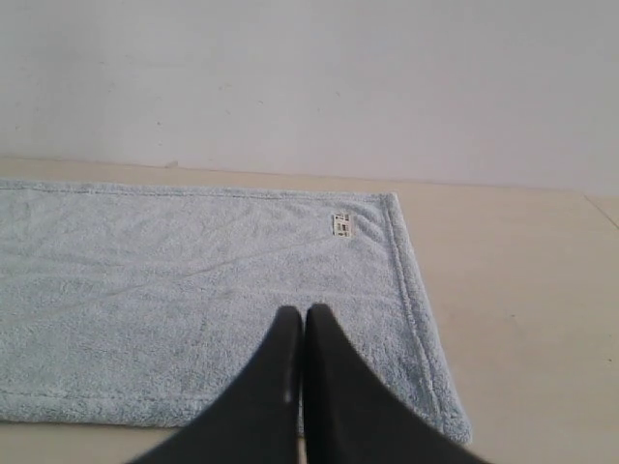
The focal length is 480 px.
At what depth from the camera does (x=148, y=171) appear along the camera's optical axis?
2.287 feet

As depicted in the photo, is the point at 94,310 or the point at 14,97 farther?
the point at 14,97

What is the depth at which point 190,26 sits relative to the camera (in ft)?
1.975

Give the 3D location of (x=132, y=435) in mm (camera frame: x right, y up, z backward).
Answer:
(-114, -145, -311)

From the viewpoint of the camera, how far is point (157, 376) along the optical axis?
1.158 feet

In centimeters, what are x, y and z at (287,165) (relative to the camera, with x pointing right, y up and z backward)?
(-3.0, 6.7, -69.8)

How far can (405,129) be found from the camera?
65.5 centimetres

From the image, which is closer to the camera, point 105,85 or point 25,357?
point 25,357

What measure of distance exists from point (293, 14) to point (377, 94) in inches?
5.76

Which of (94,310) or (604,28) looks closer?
(94,310)

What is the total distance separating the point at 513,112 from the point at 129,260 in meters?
0.507

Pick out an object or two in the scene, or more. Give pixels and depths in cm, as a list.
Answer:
- label (340,223): 57.2 cm
- towel (146,289): 44.5 cm

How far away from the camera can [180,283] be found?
1.489 ft

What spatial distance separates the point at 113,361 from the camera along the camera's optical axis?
36.5 cm

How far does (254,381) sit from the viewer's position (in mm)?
81

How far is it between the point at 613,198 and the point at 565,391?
417 millimetres

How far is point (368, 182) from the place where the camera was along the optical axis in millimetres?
690

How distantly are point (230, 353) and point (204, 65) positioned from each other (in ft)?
1.315
